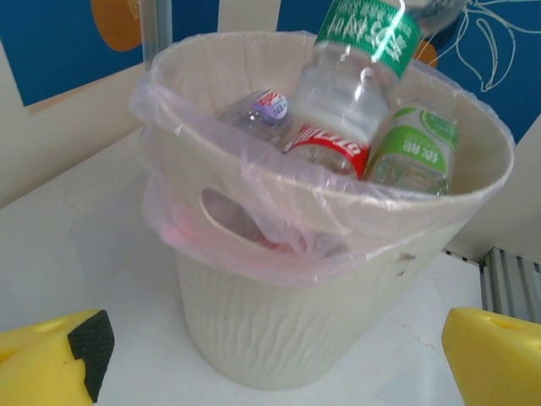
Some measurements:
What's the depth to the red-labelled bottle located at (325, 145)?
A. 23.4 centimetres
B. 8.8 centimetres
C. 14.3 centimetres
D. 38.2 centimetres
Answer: A
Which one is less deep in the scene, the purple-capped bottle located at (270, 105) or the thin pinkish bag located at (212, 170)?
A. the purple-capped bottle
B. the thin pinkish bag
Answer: B
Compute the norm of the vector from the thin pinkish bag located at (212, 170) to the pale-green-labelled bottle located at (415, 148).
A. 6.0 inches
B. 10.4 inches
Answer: A
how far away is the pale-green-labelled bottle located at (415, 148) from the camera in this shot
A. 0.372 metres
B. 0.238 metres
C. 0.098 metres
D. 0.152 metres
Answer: B
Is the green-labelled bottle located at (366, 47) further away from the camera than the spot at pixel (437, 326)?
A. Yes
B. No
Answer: B
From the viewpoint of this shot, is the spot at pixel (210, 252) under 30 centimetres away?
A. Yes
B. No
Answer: A
